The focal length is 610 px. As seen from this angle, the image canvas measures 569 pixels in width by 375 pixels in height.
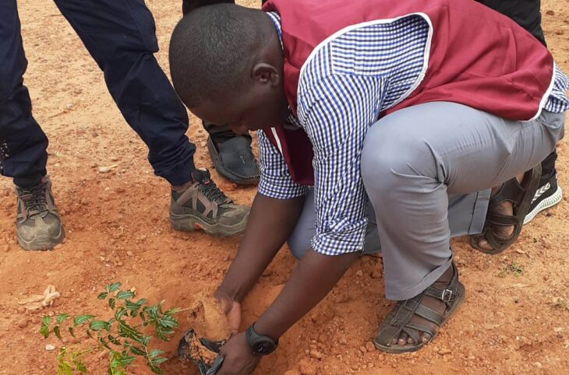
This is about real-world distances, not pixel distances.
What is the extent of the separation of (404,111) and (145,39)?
3.78 ft

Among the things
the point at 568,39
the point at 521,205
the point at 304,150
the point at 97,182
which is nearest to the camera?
the point at 304,150

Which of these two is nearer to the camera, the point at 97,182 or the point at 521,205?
the point at 521,205

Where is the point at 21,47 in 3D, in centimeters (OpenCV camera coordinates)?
(-105, -56, 245)

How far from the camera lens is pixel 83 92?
14.0ft

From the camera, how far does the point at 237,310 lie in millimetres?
2328

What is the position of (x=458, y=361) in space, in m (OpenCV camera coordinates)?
(0.60, 0.60, 2.12)

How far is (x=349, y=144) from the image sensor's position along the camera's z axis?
1731 millimetres

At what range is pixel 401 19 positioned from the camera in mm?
1754

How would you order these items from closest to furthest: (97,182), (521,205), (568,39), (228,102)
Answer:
(228,102)
(521,205)
(97,182)
(568,39)

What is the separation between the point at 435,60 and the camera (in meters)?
1.81

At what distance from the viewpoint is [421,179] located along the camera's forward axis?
1830 millimetres

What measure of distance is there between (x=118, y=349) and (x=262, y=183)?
82 cm

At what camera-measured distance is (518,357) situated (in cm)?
210

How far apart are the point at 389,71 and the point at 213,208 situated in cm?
126

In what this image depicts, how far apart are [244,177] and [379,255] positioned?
0.88 metres

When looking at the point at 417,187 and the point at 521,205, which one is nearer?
the point at 417,187

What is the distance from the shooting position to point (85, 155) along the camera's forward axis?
138 inches

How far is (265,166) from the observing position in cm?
225

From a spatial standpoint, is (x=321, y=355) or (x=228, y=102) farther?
(x=321, y=355)

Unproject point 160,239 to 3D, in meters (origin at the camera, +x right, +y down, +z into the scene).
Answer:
(-0.57, 0.24, 2.81)

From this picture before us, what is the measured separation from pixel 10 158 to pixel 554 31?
3.83 meters

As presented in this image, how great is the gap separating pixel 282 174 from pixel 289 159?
16 cm
